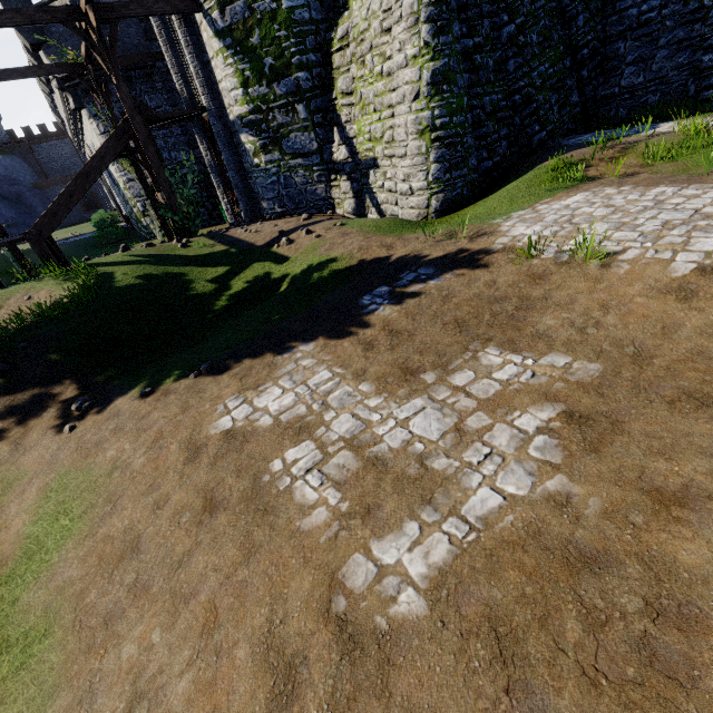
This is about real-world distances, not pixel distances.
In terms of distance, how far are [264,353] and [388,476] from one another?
3442mm

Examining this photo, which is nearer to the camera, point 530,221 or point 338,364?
point 338,364

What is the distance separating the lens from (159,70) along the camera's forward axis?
19.4 metres

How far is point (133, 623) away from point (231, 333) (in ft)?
17.2

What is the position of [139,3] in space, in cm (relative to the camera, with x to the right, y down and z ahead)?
(-677, -1102, 1114)

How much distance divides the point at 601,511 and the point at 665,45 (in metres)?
16.0

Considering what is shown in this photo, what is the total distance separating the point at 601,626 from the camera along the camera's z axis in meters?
2.06

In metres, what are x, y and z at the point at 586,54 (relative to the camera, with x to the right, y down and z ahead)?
(7.58, -9.96, 11.74)

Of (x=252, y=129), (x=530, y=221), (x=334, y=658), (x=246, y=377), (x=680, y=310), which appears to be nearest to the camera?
(x=334, y=658)

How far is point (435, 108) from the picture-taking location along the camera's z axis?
30.5 ft

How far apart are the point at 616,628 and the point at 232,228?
14724mm

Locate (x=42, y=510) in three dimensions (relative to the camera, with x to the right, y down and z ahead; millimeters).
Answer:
(-3831, 1885, 4355)

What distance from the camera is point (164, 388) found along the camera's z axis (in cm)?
590

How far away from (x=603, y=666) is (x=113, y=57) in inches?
672

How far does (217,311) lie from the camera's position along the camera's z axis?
8.93 metres

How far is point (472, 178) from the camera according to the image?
10164 mm

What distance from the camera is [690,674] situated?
180 centimetres

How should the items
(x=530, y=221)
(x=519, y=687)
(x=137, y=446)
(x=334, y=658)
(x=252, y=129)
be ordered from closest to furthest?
1. (x=519, y=687)
2. (x=334, y=658)
3. (x=137, y=446)
4. (x=530, y=221)
5. (x=252, y=129)

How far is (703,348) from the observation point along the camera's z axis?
370 centimetres

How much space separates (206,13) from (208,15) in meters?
0.11

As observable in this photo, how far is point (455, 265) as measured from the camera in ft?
21.8

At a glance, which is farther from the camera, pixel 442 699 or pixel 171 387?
pixel 171 387

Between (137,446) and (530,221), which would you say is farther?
(530,221)
